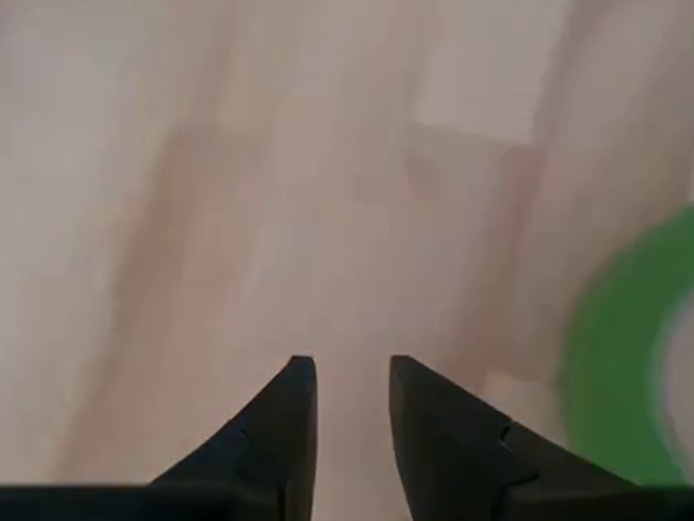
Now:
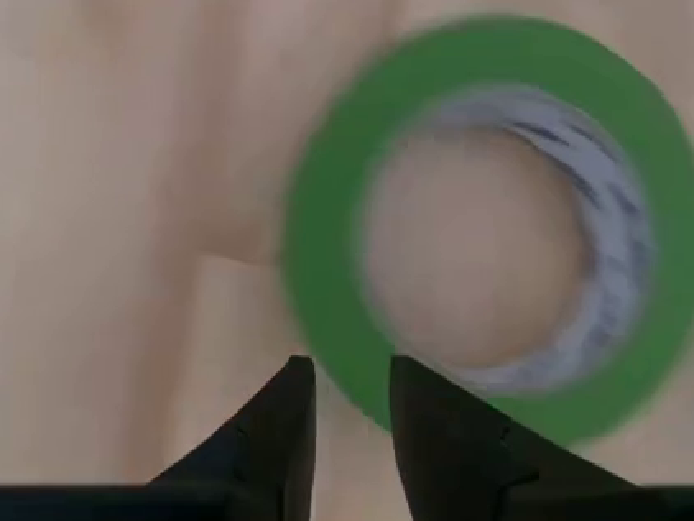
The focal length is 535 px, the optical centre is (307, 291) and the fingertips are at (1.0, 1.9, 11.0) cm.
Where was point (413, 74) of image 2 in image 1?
out of view
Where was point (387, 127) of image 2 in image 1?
[688, 272]
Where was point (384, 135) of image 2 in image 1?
[685, 279]
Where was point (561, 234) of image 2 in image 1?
out of view
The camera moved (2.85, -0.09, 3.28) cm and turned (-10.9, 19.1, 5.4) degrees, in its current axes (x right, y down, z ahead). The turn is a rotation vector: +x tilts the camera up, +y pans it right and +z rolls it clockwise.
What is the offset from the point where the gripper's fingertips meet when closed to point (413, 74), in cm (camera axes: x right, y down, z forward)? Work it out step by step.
In image 1: out of view, so can't triangulate
Estimated depth: about 13.1 cm
Right of the camera = (x - centre x) * depth / focal length = (413 - 307) * 13.1 / 535 = 2.6 cm
Down from the camera = (y - centre y) * depth / focal length = (74 - 291) * 13.1 / 535 = -5.3 cm
Offset = (right, down, depth) - fingertips = (2.6, -5.3, 13.1) - (1.0, 1.9, 11.0) = (1.6, -7.2, 2.1) cm
Would closing now pinch that exact spot? no
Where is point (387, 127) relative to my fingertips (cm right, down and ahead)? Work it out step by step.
In image 1: (688, 272)
Lens distortion: small
With the camera's turn undone = (688, 272) rotated by (10.9, -19.1, -5.4) degrees = (463, 154)
Disparity in x = 463 - 387 = 76 px
Pixels from centre = 463 - 307 = 156 px
Depth = (focal length * move right - pixels from centre * move ahead) / disparity = (535 * 2.85 - 156 * 3.28) / 76 = (1524.75 - 511.68) / 76 = 1013.07 / 76 = 13.3 cm
Right of the camera = (x - centre x) * depth / focal length = (387 - 307) * 13.3 / 535 = 2.0 cm
Down from the camera = (y - centre y) * depth / focal length = (127 - 291) * 13.3 / 535 = -4.1 cm
Offset = (right, down, depth) - fingertips = (2.0, -4.1, 13.3) - (1.0, 1.9, 11.0) = (1.0, -6.0, 2.3) cm
Would closing now pinch that exact spot? no
